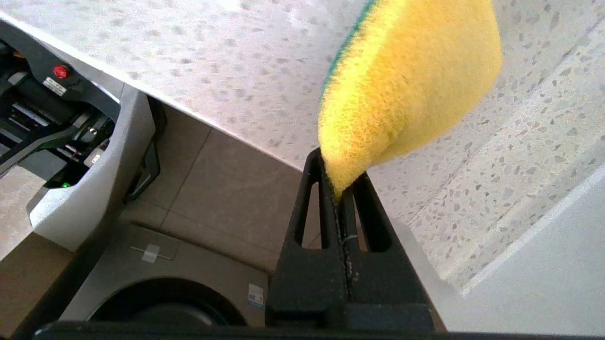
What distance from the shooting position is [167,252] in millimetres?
1171

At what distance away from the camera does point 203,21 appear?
0.12 meters

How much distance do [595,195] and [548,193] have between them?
0.059 ft

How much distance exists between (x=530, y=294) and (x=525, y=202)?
4.5 cm

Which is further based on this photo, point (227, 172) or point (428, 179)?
point (227, 172)

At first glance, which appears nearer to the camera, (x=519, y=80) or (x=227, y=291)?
(x=519, y=80)

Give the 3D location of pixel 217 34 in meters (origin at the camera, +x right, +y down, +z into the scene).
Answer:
(-0.034, -0.056, 0.122)

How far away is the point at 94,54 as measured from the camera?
0.396ft

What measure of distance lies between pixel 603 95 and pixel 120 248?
4.197 ft

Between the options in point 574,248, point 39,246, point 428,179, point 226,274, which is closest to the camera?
point 574,248

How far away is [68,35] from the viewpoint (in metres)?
0.12

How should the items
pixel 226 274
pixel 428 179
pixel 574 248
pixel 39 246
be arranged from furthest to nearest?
pixel 226 274 → pixel 39 246 → pixel 428 179 → pixel 574 248

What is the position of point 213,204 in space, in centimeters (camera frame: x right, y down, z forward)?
(-34.0, 12.4, 116.9)

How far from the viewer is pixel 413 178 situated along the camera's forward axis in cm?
18.6

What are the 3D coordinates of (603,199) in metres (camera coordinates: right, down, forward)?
(0.134, 0.012, 0.132)

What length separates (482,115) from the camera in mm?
169

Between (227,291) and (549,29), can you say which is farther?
(227,291)

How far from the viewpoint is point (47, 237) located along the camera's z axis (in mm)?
961

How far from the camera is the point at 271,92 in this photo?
0.14 metres

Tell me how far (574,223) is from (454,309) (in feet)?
0.24

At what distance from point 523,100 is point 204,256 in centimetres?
125.7

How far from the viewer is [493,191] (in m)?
0.16

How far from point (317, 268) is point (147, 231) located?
1.27m
